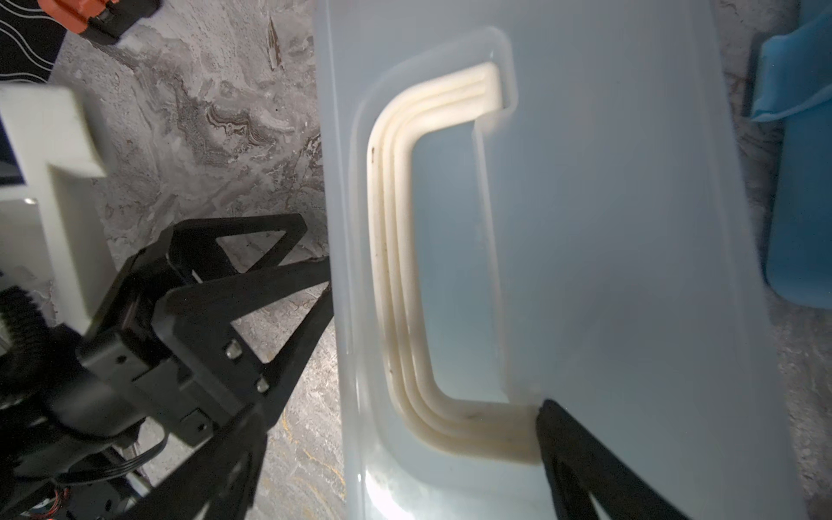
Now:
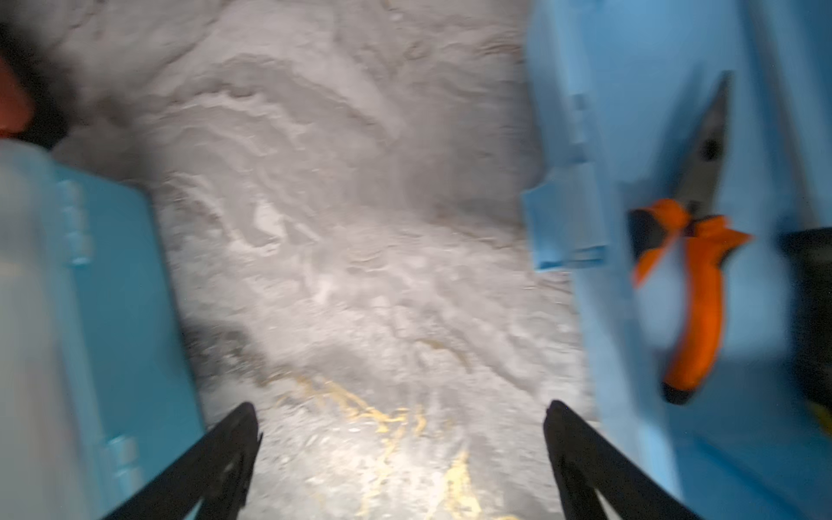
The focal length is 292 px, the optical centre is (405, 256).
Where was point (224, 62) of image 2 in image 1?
out of view
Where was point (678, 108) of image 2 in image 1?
out of view
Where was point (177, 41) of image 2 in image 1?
out of view
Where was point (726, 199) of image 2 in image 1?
out of view
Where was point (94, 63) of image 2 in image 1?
out of view
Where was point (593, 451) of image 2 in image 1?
on the gripper
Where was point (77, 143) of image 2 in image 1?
out of view
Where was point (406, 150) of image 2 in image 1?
out of view
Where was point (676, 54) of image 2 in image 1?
out of view
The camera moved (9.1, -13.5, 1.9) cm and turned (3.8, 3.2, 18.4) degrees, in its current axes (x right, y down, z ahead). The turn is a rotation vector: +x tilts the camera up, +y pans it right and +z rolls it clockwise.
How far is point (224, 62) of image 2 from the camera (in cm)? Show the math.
Match in image 1: out of view, so can't triangulate
Depth ≈ 24.9 cm
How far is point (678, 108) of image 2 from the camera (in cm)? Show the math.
Match in image 1: out of view, so can't triangulate
Depth ≈ 17.8 cm
